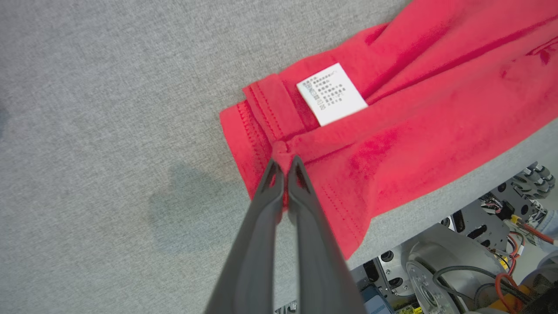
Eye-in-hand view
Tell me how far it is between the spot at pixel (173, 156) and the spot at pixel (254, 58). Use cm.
The spot at pixel (173, 156) and the spot at pixel (254, 58) sit about 8 centimetres from each other.
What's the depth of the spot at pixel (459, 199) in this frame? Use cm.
The camera is separated from the spot at pixel (459, 199) by 19 centimetres.
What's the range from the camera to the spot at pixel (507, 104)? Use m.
The distance between the lens and the spot at pixel (507, 104) is 0.17 metres.
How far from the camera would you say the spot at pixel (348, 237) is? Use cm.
The distance from the camera to the spot at pixel (348, 237) is 14 centimetres.
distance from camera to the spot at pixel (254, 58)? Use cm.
The range from the camera to the spot at pixel (254, 58) is 13 centimetres.
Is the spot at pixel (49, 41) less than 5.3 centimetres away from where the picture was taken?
no
